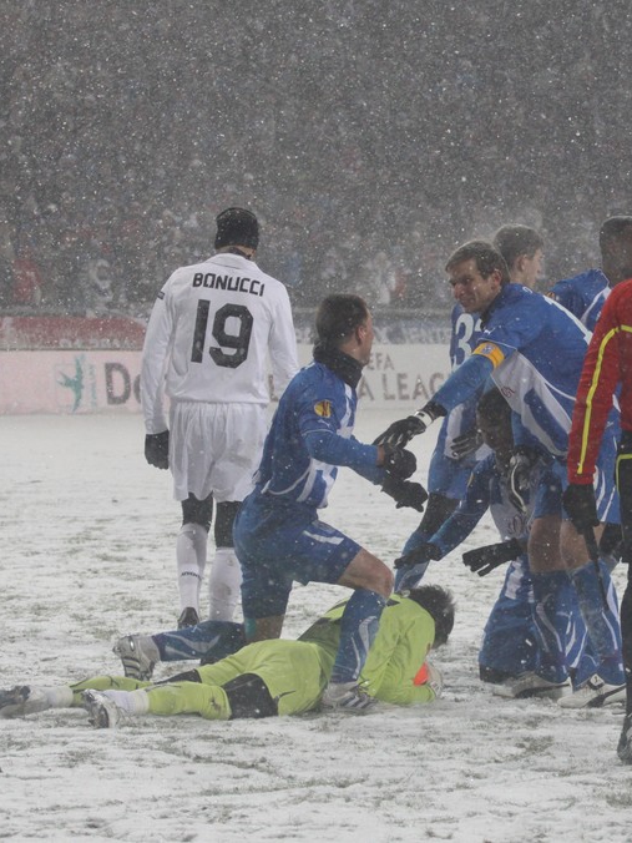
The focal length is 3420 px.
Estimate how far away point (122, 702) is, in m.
10.547
